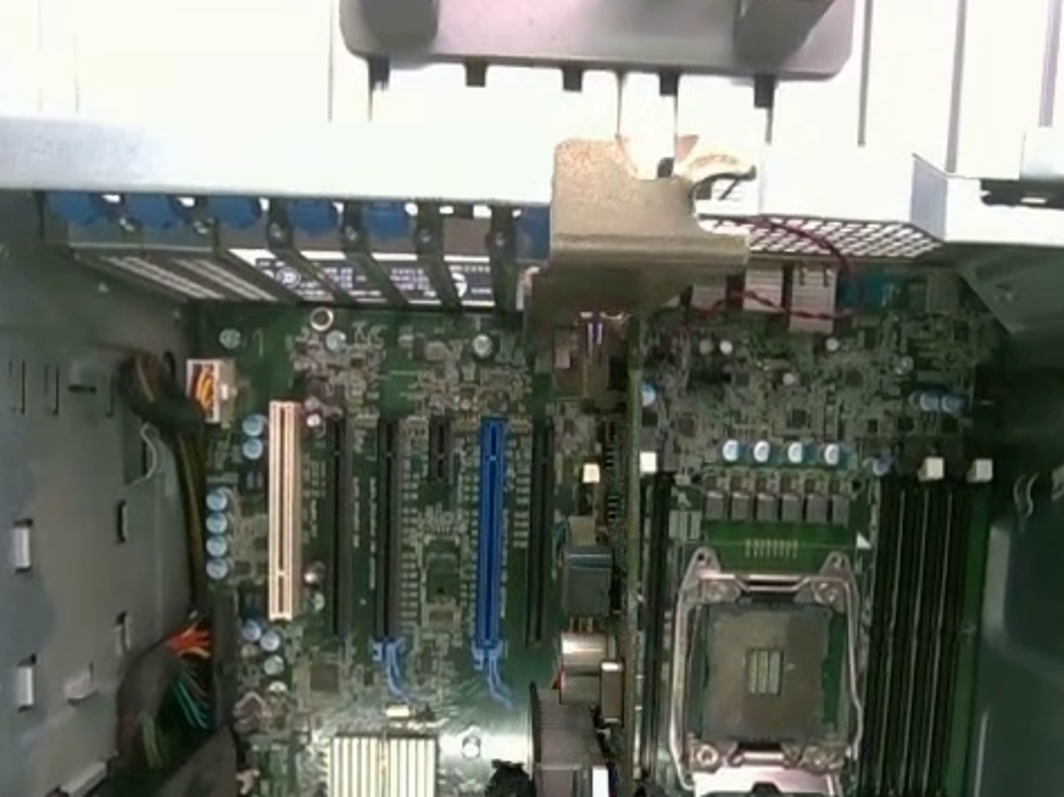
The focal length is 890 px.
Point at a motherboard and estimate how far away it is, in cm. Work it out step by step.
Location: (427, 562)
Opposite edges: (207, 574), (977, 584)
Apparent size = √((977 − 207)² + (584 − 574)²) = 770 px
Physical size ≈ 31.5 cm
Depth = focal length × physical size ÷ apparent size = 890 × 31.5 ÷ 770 = 36.4 cm
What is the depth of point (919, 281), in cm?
34.4
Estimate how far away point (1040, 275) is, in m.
0.26
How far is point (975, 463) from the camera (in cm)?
34.4
